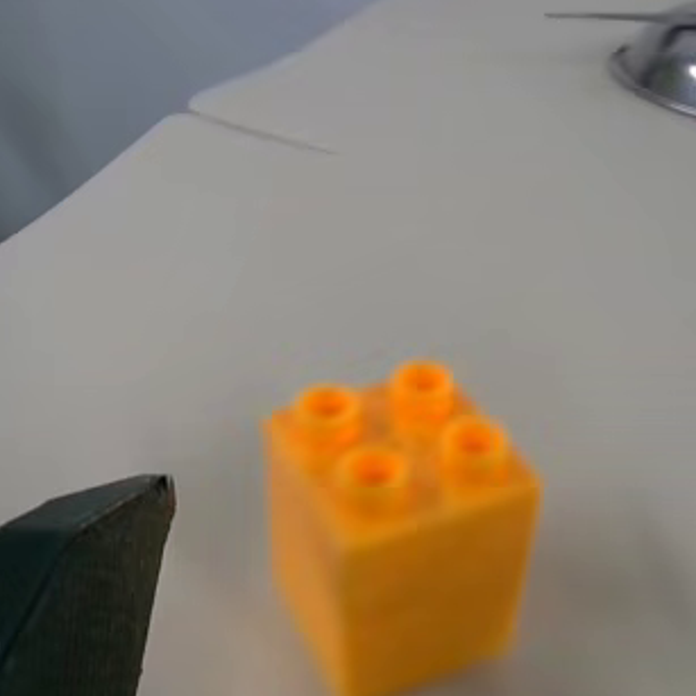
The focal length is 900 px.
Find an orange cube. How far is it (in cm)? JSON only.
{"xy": [404, 497], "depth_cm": 13.6}
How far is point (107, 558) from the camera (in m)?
0.082
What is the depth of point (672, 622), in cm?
16.0
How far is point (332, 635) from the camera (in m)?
0.143
